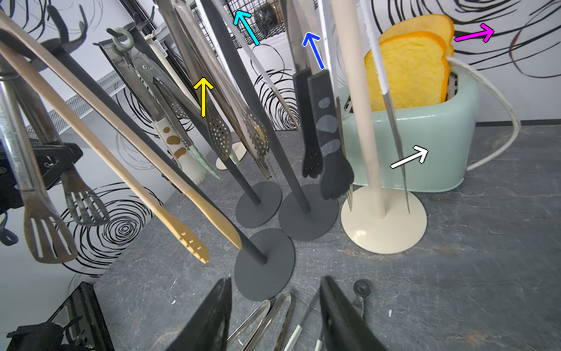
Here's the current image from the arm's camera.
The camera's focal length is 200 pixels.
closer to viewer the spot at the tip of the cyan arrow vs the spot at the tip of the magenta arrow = the spot at the tip of the magenta arrow
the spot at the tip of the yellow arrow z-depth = 22 cm
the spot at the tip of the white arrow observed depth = 29 cm
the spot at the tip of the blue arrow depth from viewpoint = 16 cm
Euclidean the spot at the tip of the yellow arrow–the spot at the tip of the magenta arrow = 48 cm
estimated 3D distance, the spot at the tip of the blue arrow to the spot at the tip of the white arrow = 25 cm
